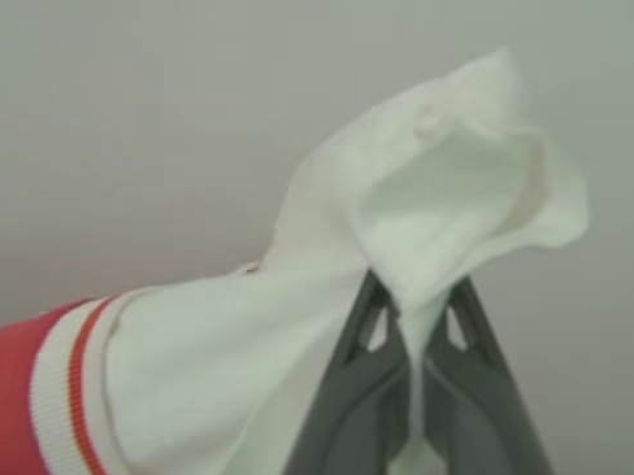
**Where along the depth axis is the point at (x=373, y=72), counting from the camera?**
~26.3 cm

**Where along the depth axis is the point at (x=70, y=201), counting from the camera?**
~33.6 cm

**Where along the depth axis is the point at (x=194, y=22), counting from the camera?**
~26.7 cm

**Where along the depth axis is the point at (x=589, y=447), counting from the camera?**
~37.2 cm

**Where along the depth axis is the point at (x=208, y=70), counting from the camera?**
~27.7 cm

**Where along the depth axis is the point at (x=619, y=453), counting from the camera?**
~37.1 cm

